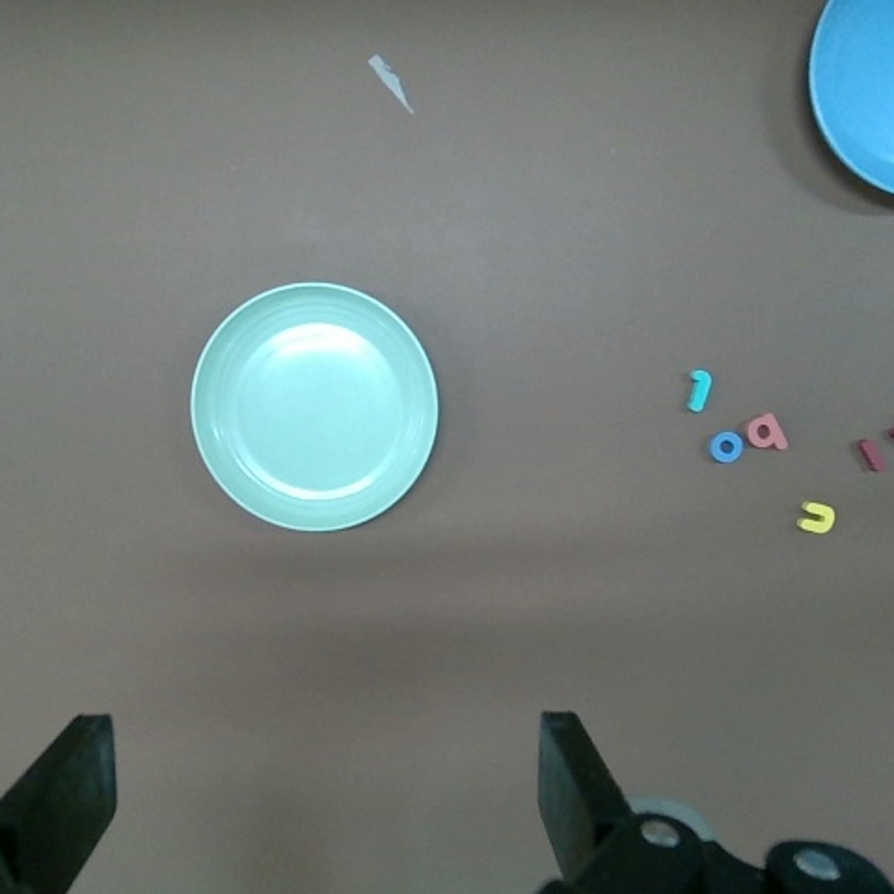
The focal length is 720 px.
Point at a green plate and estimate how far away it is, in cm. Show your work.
Position in the image: (315, 408)
Opposite edges: (190, 407), (438, 407)
Size in the image = 438 - 190 = 248 px
Real size ≈ 19.9 cm
Depth = focal length × real size / size in the image = 720 × 19.9 / 248 = 57.8 cm
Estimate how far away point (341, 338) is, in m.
0.585
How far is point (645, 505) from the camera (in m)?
0.593
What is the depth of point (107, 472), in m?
0.615
